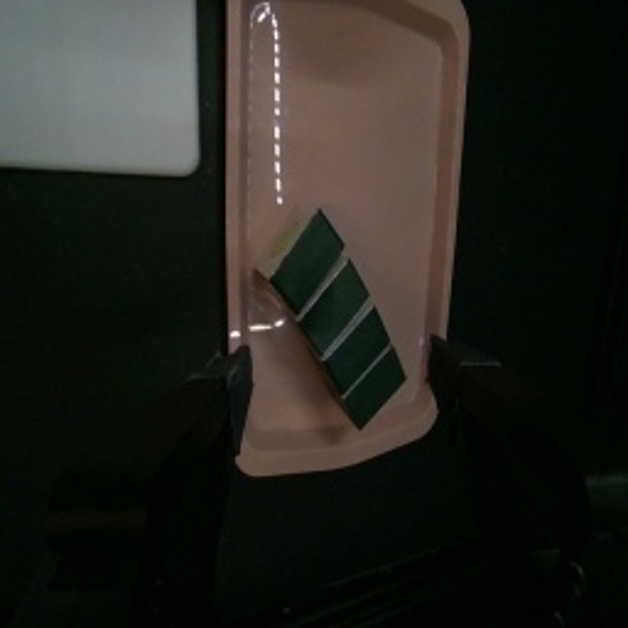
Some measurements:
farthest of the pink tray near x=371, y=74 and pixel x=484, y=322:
Pixel x=484, y=322
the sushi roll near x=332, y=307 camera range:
20.6 cm
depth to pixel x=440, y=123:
25.2 cm
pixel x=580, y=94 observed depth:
29.9 cm
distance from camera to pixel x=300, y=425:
25.0 cm
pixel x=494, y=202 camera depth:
28.3 cm
